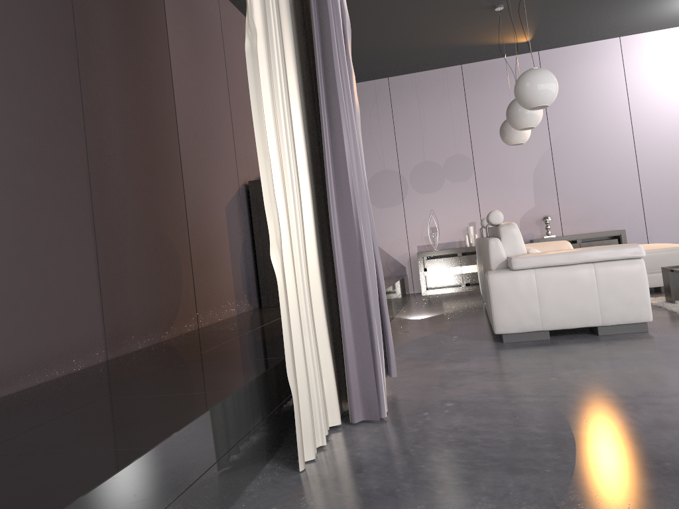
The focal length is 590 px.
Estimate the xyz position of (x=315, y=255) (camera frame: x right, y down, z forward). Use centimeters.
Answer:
(-10, 12, 235)

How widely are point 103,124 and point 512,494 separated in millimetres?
2581

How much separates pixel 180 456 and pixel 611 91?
24.8 ft

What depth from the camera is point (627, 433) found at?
191 centimetres

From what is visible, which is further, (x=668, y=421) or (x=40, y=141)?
(x=40, y=141)

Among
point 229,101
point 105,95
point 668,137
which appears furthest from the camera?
point 668,137

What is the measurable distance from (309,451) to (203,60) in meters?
3.33

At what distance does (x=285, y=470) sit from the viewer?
194 centimetres

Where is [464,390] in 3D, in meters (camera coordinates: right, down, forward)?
(0.57, 0.75, 2.68)

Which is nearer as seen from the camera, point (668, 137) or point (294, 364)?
point (294, 364)

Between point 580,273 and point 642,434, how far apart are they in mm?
1812

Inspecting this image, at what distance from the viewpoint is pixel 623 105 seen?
24.6 feet

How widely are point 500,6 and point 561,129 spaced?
2.30 metres

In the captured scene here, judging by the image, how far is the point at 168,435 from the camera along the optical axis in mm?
1438

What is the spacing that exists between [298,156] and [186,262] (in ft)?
5.65

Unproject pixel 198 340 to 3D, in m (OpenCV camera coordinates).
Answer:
(-0.77, 0.63, 3.20)

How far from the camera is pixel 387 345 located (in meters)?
2.87

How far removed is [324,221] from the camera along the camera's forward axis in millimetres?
2558

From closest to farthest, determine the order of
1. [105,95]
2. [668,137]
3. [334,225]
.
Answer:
[334,225]
[105,95]
[668,137]

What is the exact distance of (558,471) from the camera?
66.2 inches

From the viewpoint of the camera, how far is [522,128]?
504 cm

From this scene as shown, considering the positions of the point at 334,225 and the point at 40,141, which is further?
the point at 40,141

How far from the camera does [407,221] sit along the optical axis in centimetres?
804
